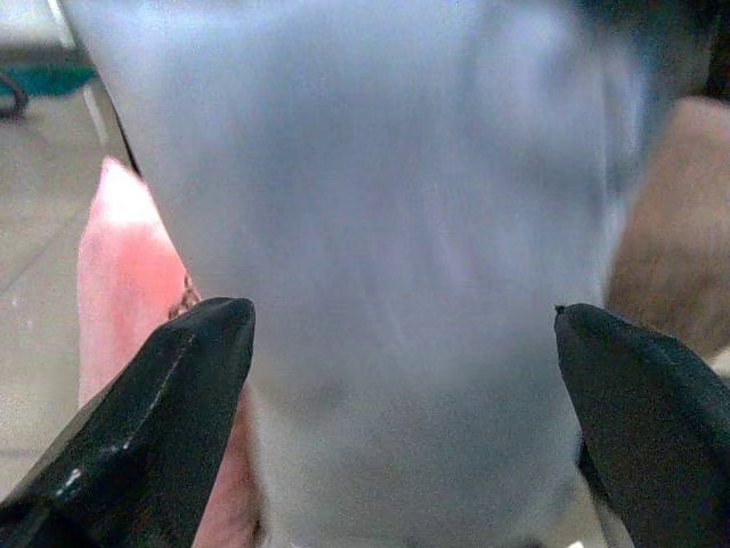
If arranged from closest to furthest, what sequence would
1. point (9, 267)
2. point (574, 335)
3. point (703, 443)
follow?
point (703, 443)
point (574, 335)
point (9, 267)

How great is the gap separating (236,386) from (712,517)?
83mm

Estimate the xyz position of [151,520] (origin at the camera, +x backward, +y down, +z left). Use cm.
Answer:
(-6.3, 3.3, 3.0)

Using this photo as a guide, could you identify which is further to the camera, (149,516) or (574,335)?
(574,335)

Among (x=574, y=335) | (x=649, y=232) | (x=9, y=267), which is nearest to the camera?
(x=574, y=335)

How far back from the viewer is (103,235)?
15.48 inches

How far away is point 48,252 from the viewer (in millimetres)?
883

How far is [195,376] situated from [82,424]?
0.017m

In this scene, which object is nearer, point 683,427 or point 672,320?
point 683,427

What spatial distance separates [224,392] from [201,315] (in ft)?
0.052

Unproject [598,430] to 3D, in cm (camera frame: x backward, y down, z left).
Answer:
(-8.8, 2.9, -4.4)

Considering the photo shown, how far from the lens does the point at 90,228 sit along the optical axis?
40.9 cm

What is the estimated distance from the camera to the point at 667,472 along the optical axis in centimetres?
6.9

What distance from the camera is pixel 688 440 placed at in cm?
6.5

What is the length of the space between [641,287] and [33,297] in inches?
36.57

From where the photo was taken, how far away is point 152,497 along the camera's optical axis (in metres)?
0.062

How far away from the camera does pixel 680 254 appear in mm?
336

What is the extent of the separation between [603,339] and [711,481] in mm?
29

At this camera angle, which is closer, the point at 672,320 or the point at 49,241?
the point at 672,320

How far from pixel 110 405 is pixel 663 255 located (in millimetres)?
371

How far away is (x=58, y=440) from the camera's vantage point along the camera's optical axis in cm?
6.1

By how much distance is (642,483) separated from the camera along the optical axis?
0.074 meters

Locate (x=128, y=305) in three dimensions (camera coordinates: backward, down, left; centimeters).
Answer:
(-37.3, 2.3, 19.6)
